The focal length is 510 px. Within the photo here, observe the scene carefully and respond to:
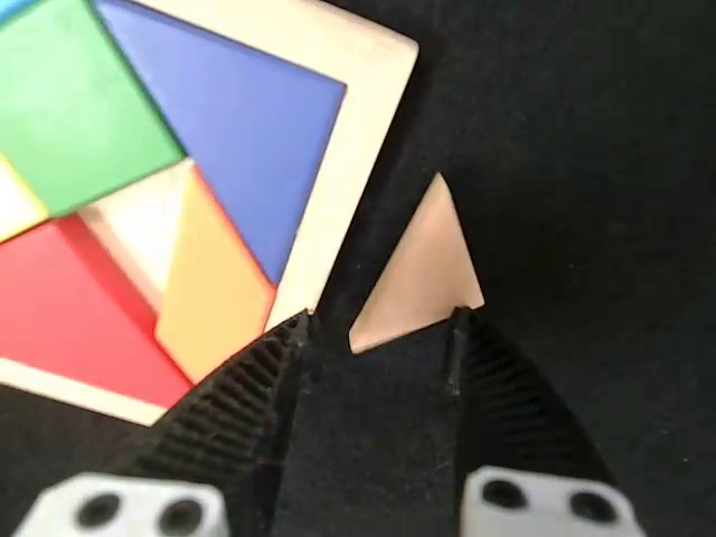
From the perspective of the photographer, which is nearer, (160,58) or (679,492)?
(160,58)

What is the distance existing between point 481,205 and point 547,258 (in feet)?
0.073

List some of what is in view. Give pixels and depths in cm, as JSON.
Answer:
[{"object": "pale triangle", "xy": [420, 263], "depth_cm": 11.5}]

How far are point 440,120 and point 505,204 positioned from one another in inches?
1.00

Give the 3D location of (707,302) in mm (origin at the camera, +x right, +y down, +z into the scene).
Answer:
(89, 10, 128)

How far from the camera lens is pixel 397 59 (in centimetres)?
9.5

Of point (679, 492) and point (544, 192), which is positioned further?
point (679, 492)

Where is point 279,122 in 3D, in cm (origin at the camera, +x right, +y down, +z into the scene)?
(-1.4, -2.8, 10.2)

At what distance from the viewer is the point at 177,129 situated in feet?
0.339

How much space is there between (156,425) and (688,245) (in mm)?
123

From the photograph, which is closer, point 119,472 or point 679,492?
point 119,472

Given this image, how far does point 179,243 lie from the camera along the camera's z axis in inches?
4.61

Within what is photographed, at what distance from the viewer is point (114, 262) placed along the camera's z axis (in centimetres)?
13.0

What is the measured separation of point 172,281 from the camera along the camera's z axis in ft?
0.403

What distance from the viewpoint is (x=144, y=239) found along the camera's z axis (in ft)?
0.414

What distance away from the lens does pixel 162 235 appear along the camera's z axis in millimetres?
125

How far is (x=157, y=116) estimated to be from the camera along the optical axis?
102 mm
